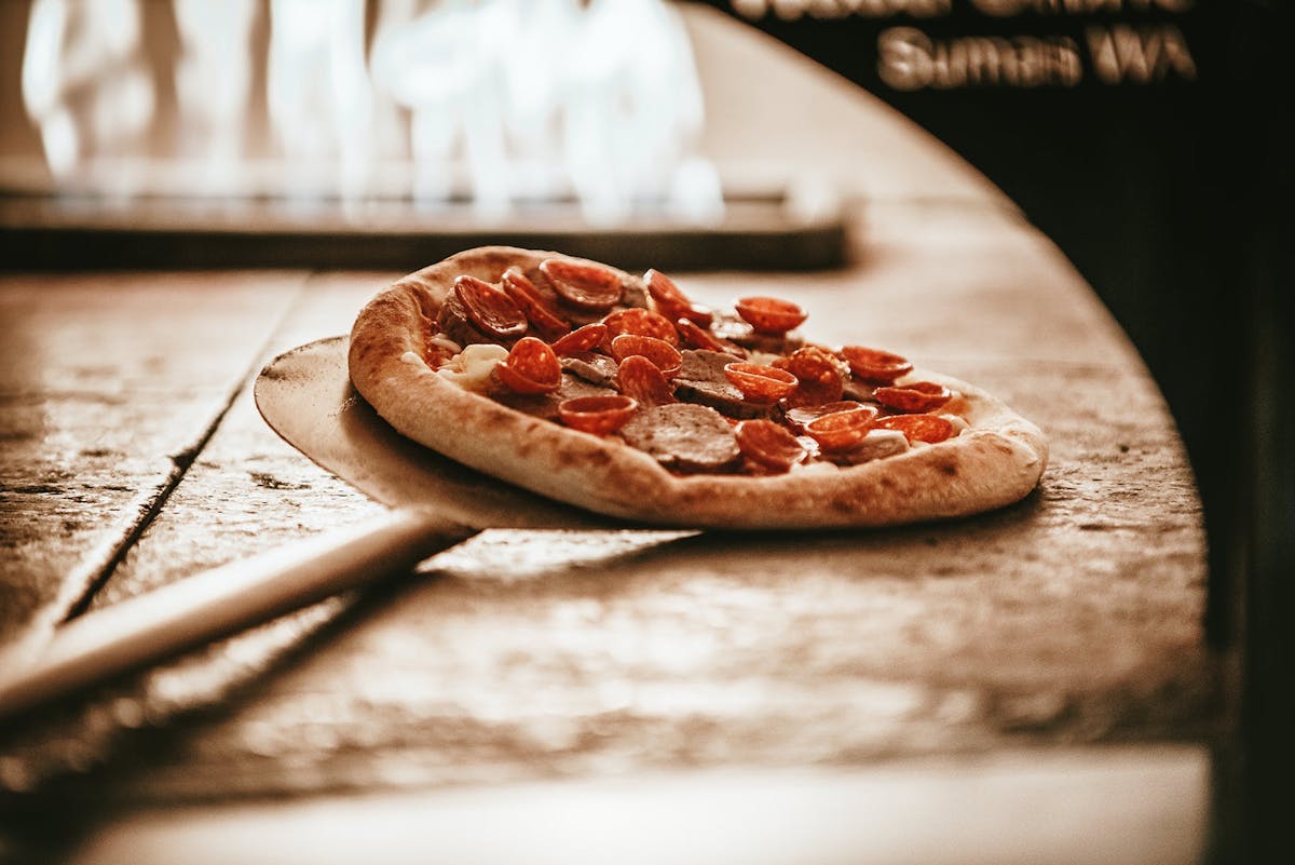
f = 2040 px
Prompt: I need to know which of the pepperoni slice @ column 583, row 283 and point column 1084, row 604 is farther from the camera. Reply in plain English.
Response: The pepperoni slice @ column 583, row 283 sits farther back.

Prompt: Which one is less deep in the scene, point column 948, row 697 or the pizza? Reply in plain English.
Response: Point column 948, row 697 is in front.

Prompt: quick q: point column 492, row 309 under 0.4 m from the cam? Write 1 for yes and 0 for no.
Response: 0

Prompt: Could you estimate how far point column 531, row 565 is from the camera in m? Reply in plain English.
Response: It's 0.704 m away.

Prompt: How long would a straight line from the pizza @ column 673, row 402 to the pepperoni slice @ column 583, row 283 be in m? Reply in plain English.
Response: Somewhere around 0.118 m.

